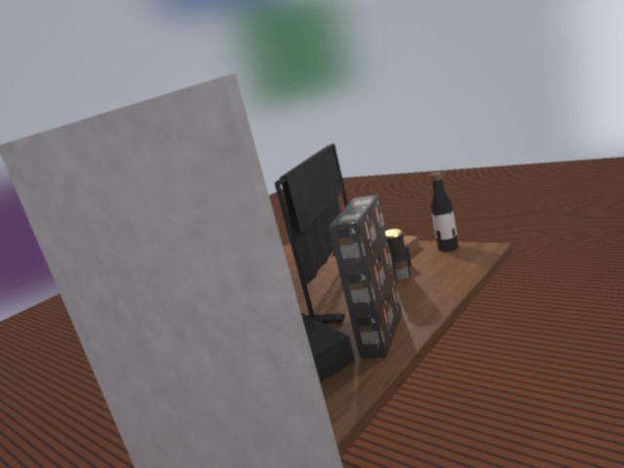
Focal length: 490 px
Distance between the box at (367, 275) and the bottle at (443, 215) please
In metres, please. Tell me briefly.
Around 0.55 metres, point to point.
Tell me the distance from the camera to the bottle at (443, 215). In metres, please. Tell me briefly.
About 1.41 metres.
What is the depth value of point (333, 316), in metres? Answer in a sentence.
The depth is 1.20 metres.
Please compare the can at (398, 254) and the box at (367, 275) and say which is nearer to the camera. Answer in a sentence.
The box is in front.
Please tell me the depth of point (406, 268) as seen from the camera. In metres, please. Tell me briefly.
Looks like 1.32 metres.
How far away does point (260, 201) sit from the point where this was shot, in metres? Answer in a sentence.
That's 0.65 metres.
